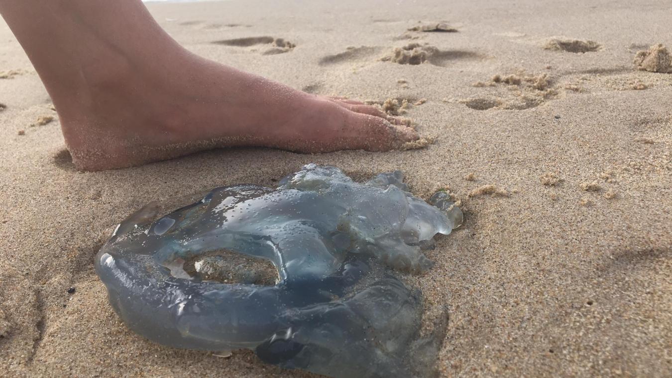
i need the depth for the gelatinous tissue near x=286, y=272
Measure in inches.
The depth is 12.9 in.

